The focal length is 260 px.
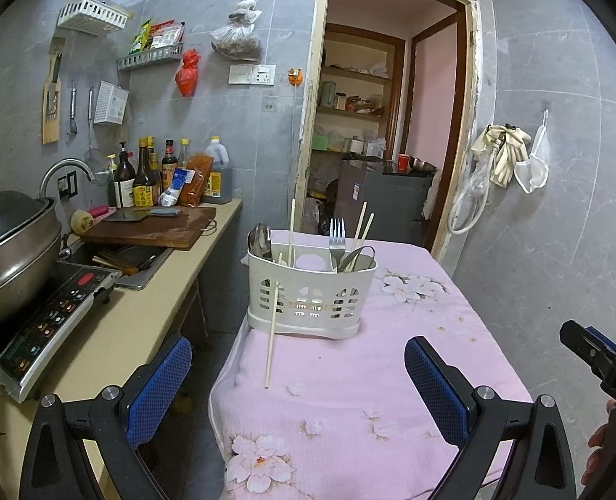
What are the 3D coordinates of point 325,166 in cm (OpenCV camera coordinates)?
(15.3, -72.8, 218.0)

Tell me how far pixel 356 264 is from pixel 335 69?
2.154m

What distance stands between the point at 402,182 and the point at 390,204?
14.7cm

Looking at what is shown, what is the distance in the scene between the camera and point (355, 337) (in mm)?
403

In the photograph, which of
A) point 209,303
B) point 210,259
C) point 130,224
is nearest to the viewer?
point 130,224

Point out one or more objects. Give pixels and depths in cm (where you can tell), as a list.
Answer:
- big lidded pot (4, 244)
- pink flowered tablecloth (345, 396): 29.4 cm
- fork (337, 236): 41.2 cm
- cutting board (155, 227): 60.6 cm
- white slotted utensil holder (309, 295): 35.6 cm
- induction cooker (46, 324)

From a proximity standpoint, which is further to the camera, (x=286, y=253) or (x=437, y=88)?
(x=437, y=88)

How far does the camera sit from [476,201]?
981 millimetres

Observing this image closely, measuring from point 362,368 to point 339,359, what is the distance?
0.121 feet

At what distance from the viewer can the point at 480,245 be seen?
997 millimetres

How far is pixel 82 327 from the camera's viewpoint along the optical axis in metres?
0.295

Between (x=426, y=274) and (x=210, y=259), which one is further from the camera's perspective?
(x=210, y=259)

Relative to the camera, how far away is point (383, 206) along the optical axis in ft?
4.711

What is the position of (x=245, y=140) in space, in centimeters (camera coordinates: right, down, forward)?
(-23.1, -41.7, 90.1)

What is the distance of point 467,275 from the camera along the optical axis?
3.526 feet

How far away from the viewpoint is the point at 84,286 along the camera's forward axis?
303 millimetres

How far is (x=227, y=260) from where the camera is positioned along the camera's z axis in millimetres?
1109

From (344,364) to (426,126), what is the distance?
1.799 meters
